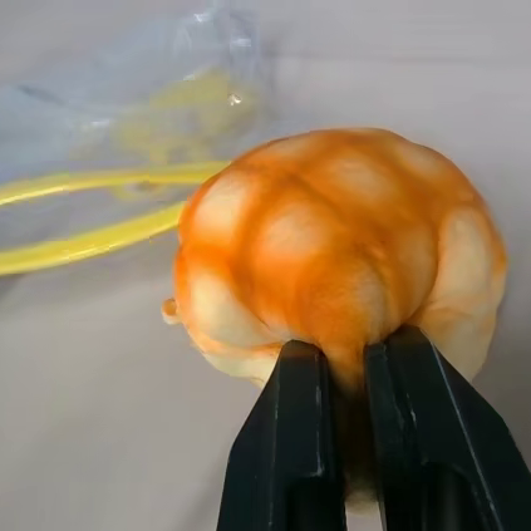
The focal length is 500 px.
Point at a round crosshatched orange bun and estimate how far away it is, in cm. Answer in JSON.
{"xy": [335, 244], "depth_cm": 8.0}
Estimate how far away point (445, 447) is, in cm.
6.2
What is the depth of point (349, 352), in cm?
7.7
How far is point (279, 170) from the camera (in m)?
0.091
